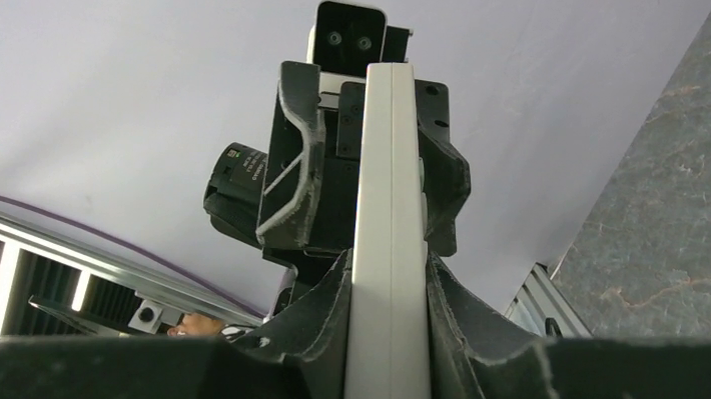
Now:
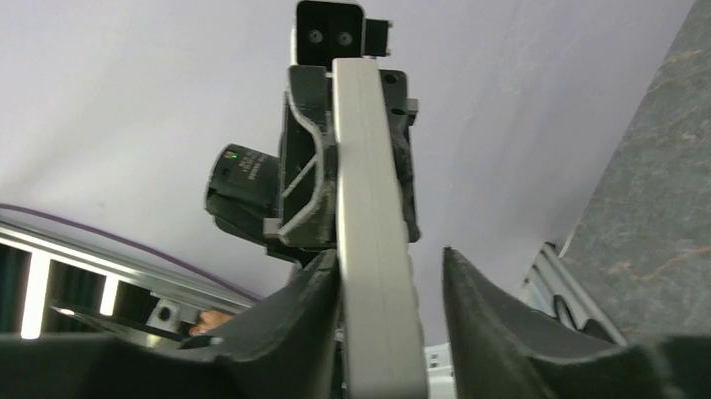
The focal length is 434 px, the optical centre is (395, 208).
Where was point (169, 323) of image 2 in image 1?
[151, 325]
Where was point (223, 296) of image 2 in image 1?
[207, 299]
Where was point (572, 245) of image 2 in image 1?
[563, 268]
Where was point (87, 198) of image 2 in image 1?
[74, 191]
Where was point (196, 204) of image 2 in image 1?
[189, 202]
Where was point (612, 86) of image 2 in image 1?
[610, 114]
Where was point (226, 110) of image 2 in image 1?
[226, 111]
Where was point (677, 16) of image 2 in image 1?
[676, 51]
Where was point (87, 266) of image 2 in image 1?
[62, 259]
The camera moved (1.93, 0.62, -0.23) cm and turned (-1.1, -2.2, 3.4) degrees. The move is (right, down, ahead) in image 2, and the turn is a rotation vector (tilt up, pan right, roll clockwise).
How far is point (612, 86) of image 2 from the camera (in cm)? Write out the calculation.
Same point in image 1: (610, 114)
Lens distortion: small
Without the rotation = (610, 114) rotated by (1.1, 2.2, -3.4) degrees = (626, 90)
Shift in x = 626 - 612 = 14 px
Pixels from centre = 626 - 395 = 231 px
Depth = (focal length * move right - pixels from centre * move ahead) / shift = (434 * 1.93 - 231 * (-0.23)) / 14 = (837.62 - (-53.13)) / 14 = 890.75 / 14 = 63.6 cm
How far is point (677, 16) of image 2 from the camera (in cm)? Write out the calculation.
Same point in image 1: (676, 51)
Lens distortion: small
Without the rotation = (676, 51) rotated by (1.1, 2.2, -3.4) degrees = (692, 20)
Shift in x = 692 - 677 = 15 px
Pixels from centre = 692 - 395 = 297 px
Depth = (focal length * move right - pixels from centre * move ahead) / shift = (434 * 1.93 - 297 * (-0.23)) / 15 = (837.62 - (-68.31)) / 15 = 905.93 / 15 = 60.4 cm
